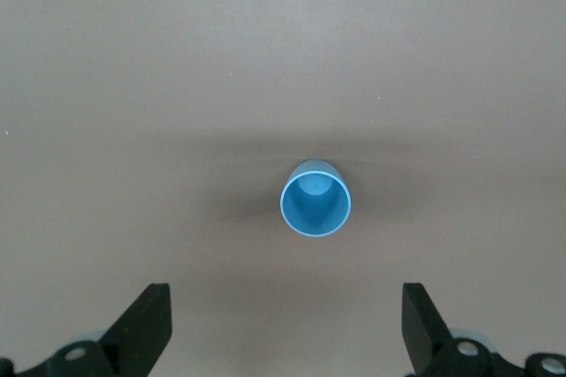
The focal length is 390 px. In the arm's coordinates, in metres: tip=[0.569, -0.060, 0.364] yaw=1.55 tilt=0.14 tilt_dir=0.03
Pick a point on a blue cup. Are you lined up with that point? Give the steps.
Blue cup: at (315, 201)
Going straight down, the gripper lands at: (302, 128)
Error right in the picture ≈ 0.016 m
Error up in the picture ≈ -0.097 m
Picture right, in the arm's axes = (cos(yaw), sin(yaw)) = (cos(1.55), sin(1.55)) = (0.021, 1.000)
Picture up, in the arm's axes = (-sin(yaw), cos(yaw)) = (-1.000, 0.021)
Move = error right × picture right + error up × picture up = 0.016 × (0.021, 1.000) + (-0.097) × (-1.000, 0.021) = (0.097, 0.014) m
Target = tip + move = (0.569, -0.060) + (0.097, 0.014) = (0.666, -0.046) m
Distance to move = √(0.097² + 0.014²) = 0.098 m
Lined up (within 0.02 m)? 0.098 ≥ 0.02, so no
